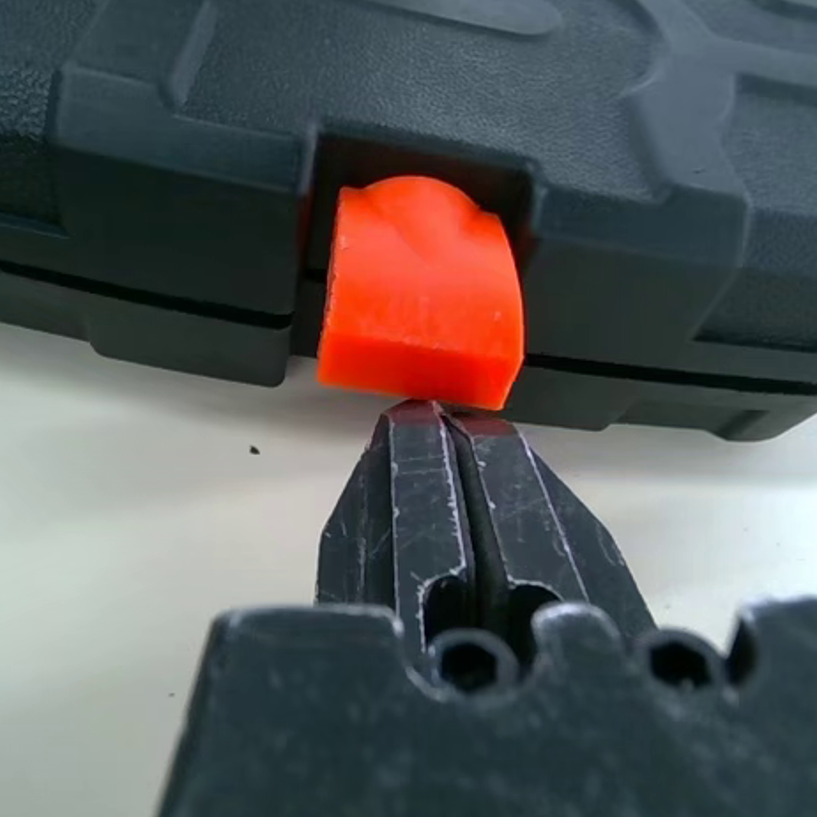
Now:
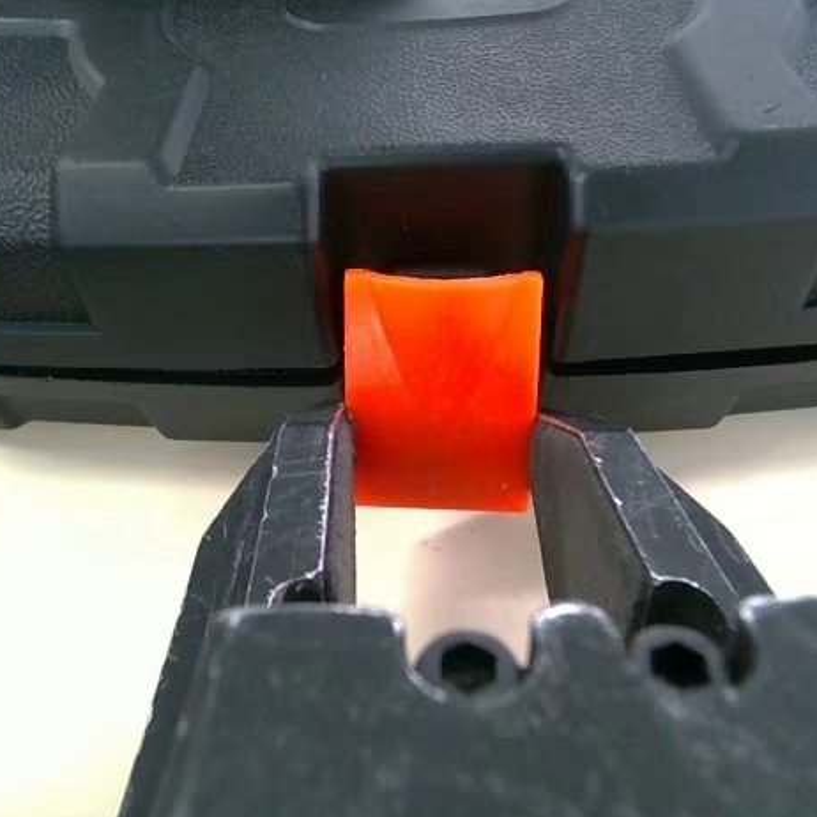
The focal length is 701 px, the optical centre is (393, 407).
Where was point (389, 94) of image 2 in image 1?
[387, 77]
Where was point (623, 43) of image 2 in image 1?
[591, 83]
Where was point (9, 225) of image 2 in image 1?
[1, 112]
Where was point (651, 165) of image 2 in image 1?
[601, 194]
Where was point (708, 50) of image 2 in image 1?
[658, 107]
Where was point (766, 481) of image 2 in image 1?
[632, 484]
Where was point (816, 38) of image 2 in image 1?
[740, 120]
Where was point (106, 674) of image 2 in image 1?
[10, 571]
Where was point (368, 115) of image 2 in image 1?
[367, 92]
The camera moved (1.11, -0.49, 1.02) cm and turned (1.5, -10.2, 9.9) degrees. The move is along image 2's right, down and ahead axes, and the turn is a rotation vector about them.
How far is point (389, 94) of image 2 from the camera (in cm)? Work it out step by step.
In image 1: (387, 77)
Lens distortion: small
With the camera's turn undone = (387, 77) rotated by (-1.5, 10.2, -9.9) degrees = (456, 92)
Shift in x = 456 − 389 = 67 px
Pixels from centre = 456 − 393 = 63 px
Depth = (focal length × move right − pixels from centre × move ahead) ÷ shift = (701 × 1.11 − 63 × 1.02) ÷ 67 = (778.11 − 64.26) ÷ 67 = 713.85 ÷ 67 = 10.7 cm
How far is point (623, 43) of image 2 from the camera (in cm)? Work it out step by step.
In image 1: (591, 83)
Lens distortion: small
With the camera's turn undone = (591, 83) rotated by (-1.5, 10.2, -9.9) degrees = (668, 44)
Shift in x = 668 − 623 = 45 px
Pixels from centre = 668 − 393 = 275 px
Depth = (focal length × move right − pixels from centre × move ahead) ÷ shift = (701 × 1.11 − 275 × 1.02) ÷ 45 = (778.11 − 280.5) ÷ 45 = 497.61 ÷ 45 = 11.1 cm
